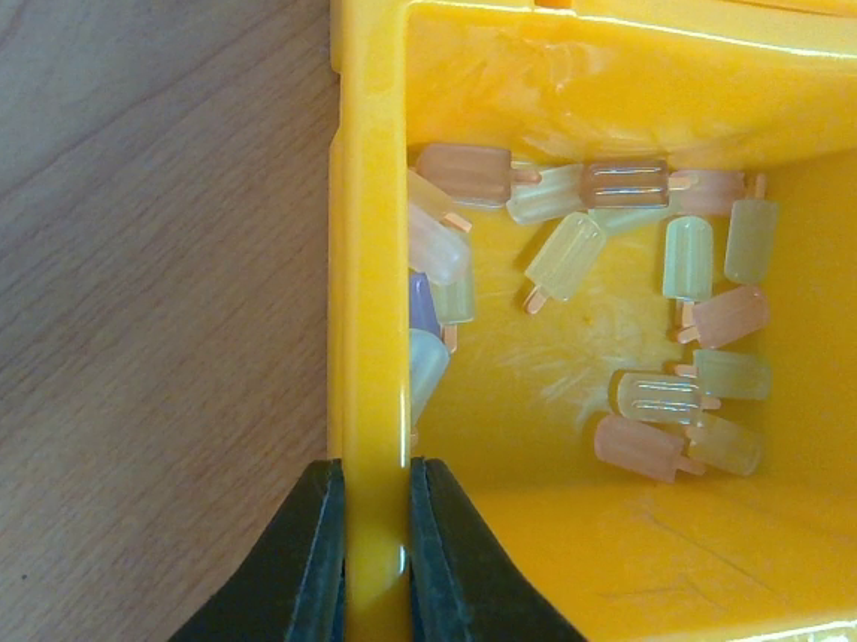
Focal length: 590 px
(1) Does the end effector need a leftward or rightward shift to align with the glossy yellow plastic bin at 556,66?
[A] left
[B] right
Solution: B
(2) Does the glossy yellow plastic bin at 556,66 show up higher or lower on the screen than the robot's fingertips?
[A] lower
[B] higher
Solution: B
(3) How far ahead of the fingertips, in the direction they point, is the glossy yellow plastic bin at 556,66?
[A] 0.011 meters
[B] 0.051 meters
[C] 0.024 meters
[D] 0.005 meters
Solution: B
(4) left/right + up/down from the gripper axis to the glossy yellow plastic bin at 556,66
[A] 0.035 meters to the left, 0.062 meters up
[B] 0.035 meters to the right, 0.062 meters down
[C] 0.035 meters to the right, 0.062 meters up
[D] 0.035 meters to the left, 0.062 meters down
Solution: C
